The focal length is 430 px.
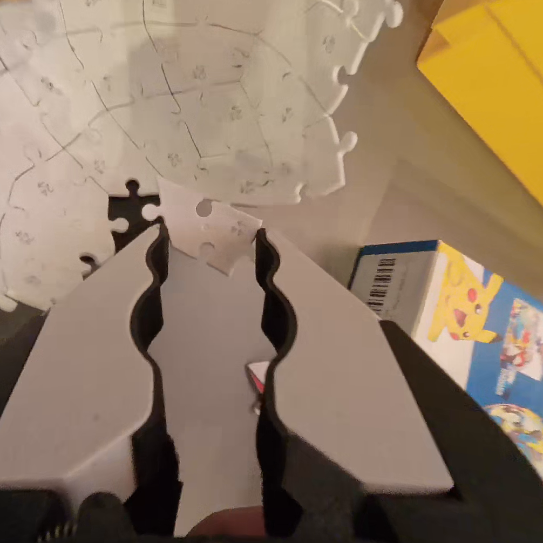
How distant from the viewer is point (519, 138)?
0.272 metres

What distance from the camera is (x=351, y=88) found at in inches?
9.14

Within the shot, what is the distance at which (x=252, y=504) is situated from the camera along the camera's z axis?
0.680 feet

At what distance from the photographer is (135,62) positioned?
14.5 centimetres

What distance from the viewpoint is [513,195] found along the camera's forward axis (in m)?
0.306

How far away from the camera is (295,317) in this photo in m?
0.096

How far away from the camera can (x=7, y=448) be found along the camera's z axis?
0.061 metres

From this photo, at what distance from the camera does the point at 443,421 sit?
7.7 cm

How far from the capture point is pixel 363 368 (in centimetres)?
8.5

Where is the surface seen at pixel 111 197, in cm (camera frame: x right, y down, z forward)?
(-5.9, -2.6, 15.0)
